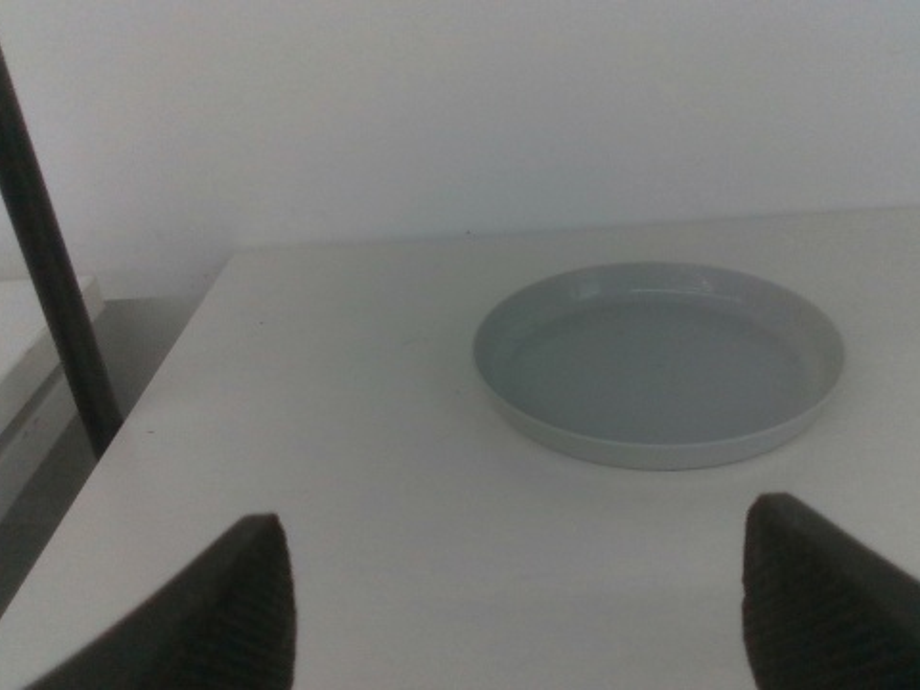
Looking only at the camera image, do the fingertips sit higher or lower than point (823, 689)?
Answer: In the camera image, the fingertips appear higher than point (823, 689).
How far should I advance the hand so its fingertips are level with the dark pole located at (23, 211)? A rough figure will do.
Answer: 29 cm more.
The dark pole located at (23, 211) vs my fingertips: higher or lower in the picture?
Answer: The dark pole located at (23, 211) is higher in the picture.
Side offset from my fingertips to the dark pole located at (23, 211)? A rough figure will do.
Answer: Around 22 cm left.
